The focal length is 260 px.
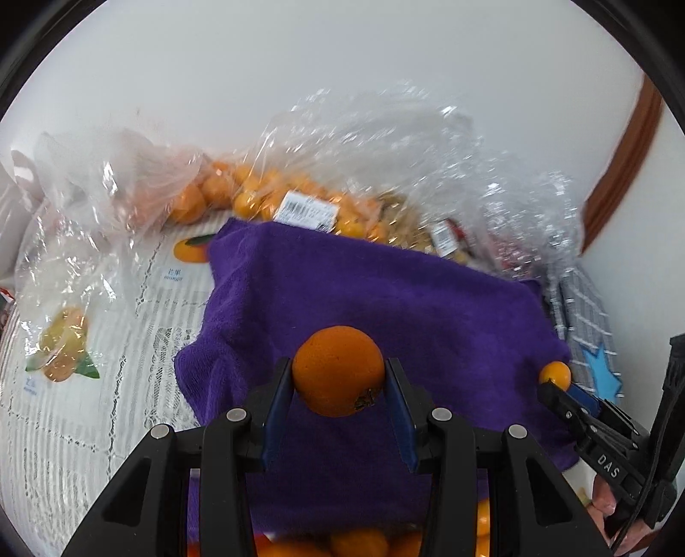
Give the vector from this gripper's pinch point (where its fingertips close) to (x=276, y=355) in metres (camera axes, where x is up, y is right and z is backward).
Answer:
(-0.005, -0.041, -0.041)

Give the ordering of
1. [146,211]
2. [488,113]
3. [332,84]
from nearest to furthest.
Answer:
1. [146,211]
2. [332,84]
3. [488,113]

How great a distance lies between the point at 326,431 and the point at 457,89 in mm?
412

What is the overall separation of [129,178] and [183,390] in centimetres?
17.6

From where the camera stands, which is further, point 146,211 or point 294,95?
point 294,95

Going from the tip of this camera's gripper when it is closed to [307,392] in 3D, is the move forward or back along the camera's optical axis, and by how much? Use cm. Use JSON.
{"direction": "back", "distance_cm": 2.6}

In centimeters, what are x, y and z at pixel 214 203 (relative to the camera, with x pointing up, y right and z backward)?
(10.0, -13.2, -24.7)

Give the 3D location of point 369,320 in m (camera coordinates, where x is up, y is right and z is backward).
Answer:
(-0.019, 0.026, -0.215)

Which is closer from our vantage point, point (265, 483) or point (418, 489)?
point (265, 483)

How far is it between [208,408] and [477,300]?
10.73 inches

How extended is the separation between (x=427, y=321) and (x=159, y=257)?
25.2cm

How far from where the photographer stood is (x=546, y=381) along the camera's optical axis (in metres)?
0.16

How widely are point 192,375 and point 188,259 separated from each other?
0.12 meters

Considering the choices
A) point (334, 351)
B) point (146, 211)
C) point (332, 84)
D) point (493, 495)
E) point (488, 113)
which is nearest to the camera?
point (493, 495)

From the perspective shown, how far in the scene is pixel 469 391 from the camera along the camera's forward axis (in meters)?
0.20

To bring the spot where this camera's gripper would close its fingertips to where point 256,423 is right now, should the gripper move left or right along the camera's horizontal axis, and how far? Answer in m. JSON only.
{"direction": "left", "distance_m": 0.025}

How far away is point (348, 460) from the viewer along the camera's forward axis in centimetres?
14.0

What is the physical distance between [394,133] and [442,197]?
9.6cm

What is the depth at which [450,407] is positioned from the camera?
0.18m

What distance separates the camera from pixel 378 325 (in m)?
0.21

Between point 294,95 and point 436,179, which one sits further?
point 436,179

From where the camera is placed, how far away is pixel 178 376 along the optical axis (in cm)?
11.9

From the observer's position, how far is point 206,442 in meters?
0.06

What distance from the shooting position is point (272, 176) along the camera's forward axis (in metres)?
0.25

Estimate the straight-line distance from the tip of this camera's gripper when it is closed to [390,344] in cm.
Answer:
8.5

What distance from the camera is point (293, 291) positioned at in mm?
205

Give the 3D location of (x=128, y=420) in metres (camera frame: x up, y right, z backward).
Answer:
(-0.078, -0.133, -0.113)
